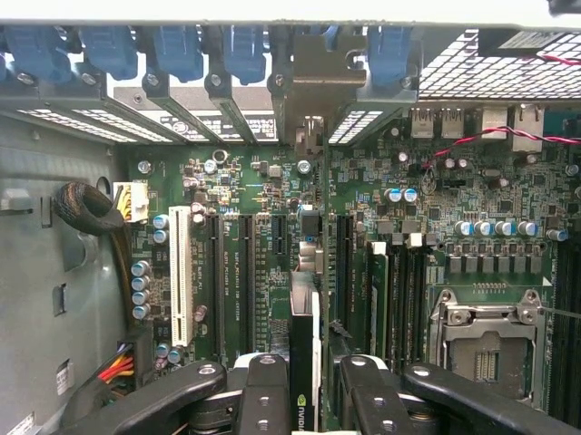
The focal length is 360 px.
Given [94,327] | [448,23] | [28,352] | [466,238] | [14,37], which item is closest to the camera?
[448,23]

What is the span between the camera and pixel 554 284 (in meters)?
0.231

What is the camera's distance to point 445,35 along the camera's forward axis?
0.112m

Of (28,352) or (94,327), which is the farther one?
(94,327)

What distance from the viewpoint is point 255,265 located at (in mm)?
229

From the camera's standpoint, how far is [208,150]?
224mm

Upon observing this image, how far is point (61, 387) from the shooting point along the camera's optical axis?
0.563 feet

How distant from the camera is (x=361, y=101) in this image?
0.117 metres

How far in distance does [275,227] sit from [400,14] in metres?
0.162

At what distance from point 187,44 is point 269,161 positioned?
0.419 ft

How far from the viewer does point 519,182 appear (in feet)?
0.741

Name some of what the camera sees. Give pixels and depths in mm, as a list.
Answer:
- gpu [305, 330]: 125 mm
- green motherboard [254, 208]: 227 mm

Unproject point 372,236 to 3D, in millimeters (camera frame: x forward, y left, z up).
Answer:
(228, -53, -10)

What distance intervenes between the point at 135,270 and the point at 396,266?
16.4 centimetres

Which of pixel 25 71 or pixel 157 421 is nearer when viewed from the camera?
pixel 157 421

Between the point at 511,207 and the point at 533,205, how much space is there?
0.57 inches

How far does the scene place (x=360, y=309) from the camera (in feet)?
0.754

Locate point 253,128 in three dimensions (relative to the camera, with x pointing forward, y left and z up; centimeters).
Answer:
(18.7, 1.9, 4.9)
